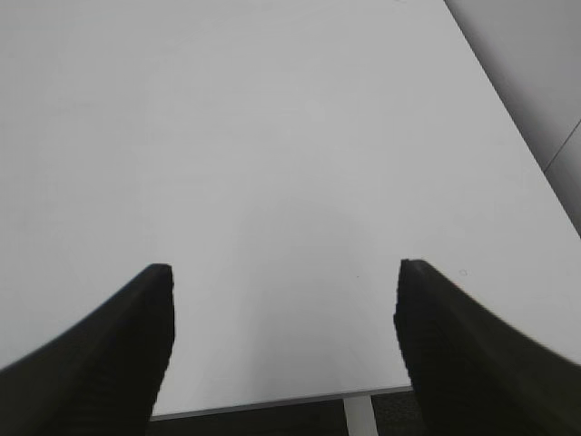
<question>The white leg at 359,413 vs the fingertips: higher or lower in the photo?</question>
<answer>lower</answer>
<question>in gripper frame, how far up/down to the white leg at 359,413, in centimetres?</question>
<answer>down 21.3</answer>
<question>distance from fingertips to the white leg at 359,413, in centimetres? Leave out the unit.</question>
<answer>26.2</answer>
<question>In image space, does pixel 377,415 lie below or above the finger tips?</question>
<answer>below</answer>
